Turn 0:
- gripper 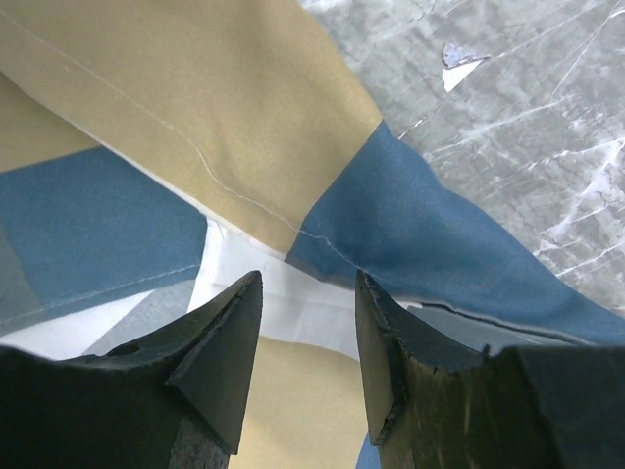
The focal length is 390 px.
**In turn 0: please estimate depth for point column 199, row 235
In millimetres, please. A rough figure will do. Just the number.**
178

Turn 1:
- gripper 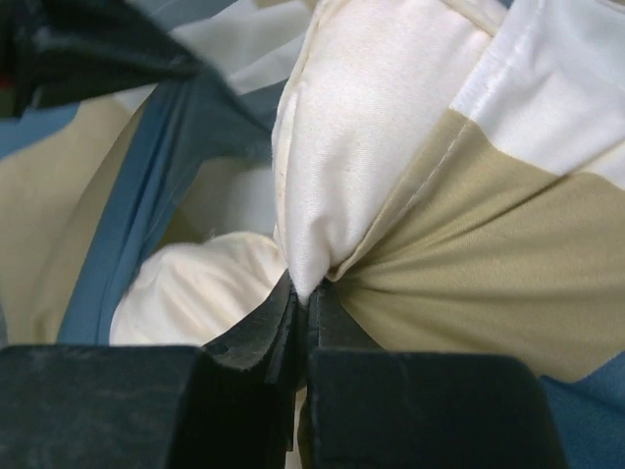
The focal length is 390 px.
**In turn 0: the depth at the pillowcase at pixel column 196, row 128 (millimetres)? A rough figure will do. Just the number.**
162

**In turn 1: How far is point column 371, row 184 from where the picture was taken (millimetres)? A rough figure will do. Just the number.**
112

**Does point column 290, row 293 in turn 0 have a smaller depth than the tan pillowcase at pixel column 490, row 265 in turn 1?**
no

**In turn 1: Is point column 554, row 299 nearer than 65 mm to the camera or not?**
no

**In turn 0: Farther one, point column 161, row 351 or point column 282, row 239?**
point column 282, row 239

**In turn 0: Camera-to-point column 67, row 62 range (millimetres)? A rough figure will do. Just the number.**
153

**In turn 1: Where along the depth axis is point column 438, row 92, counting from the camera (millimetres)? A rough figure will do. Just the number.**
111

